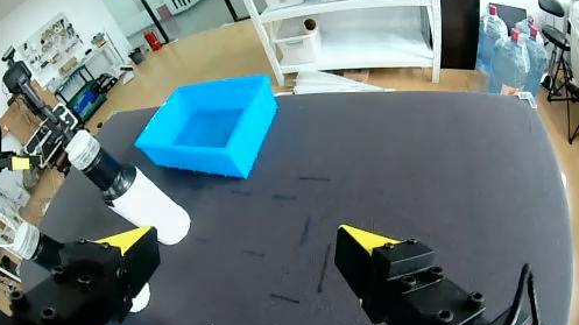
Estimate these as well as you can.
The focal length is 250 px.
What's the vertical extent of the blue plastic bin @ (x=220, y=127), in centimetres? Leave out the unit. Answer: 7.2
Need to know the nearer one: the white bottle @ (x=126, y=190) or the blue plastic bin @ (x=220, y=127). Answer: white bottle
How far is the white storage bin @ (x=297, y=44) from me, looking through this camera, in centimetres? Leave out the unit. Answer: 148.9
